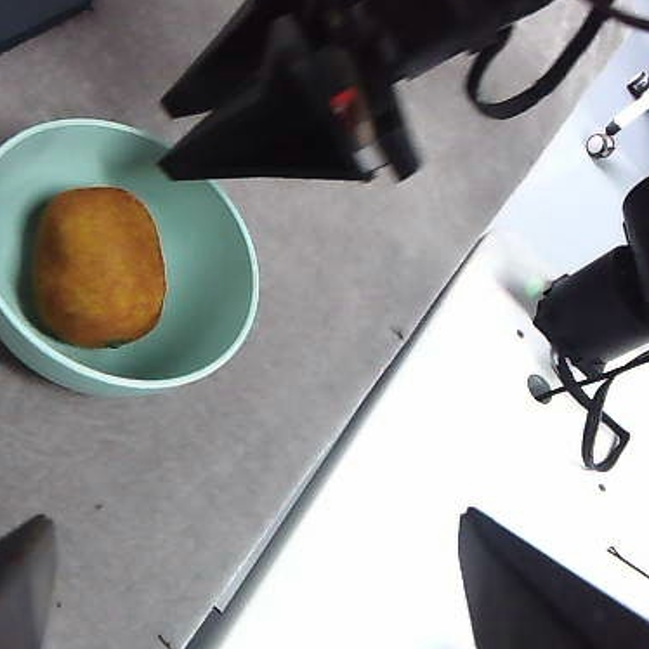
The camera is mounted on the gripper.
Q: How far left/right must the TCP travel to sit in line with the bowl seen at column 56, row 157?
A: left 9 centimetres
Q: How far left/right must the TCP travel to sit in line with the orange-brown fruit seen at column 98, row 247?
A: left 7 centimetres
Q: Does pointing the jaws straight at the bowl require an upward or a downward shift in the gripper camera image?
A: up
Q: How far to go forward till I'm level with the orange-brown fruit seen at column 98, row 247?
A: 21 centimetres
